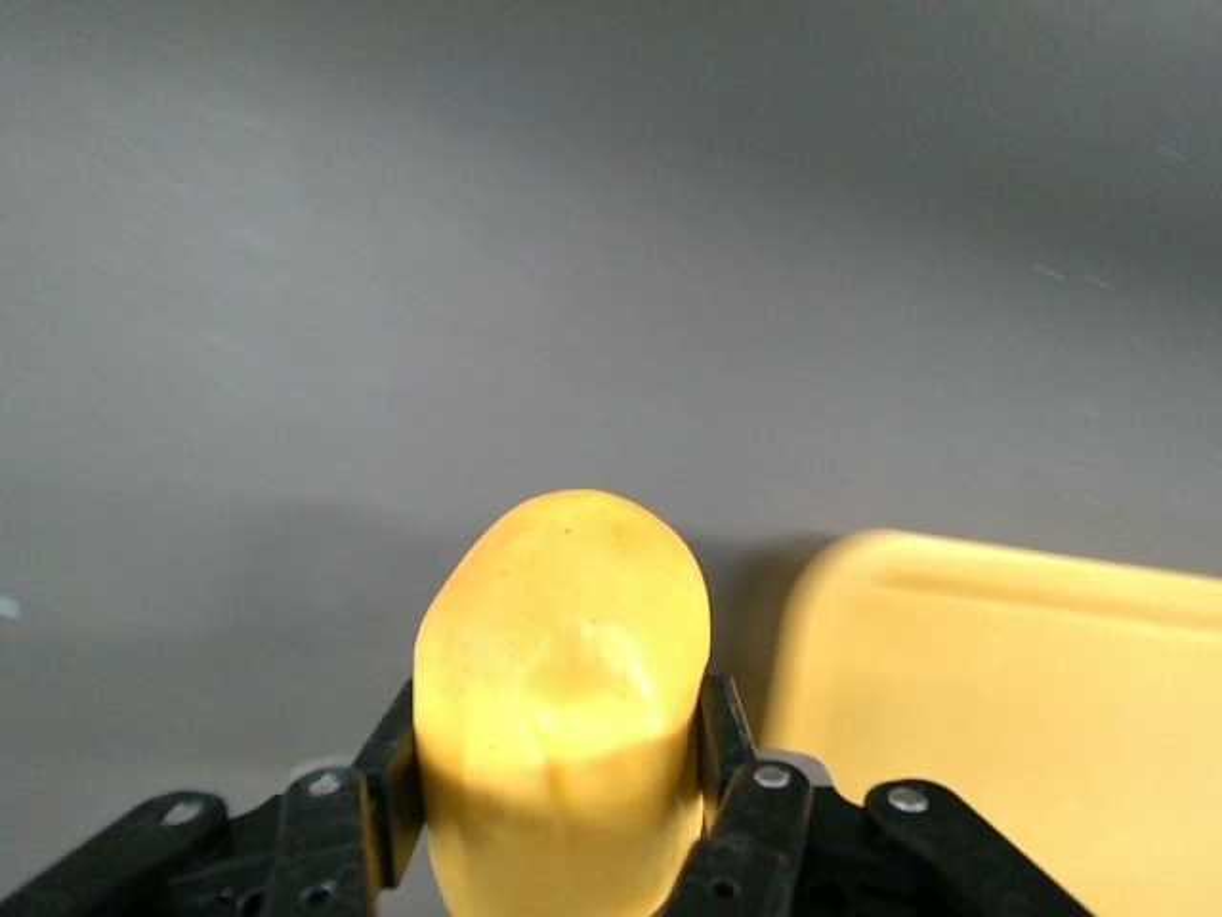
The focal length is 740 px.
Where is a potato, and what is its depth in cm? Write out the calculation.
Location: (560, 688)
Endpoints: (413, 703), (697, 703)
Span in the image = 697 - 413 = 284 px
Actual span ≈ 5.3 cm
Depth = focal length * actual span / span in the image = 740 * 5.3 / 284 = 13.8 cm
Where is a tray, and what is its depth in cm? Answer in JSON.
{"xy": [1012, 707], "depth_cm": 29.6}
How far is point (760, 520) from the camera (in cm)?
28.3
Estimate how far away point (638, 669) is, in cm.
12.9
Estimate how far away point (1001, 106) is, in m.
0.286
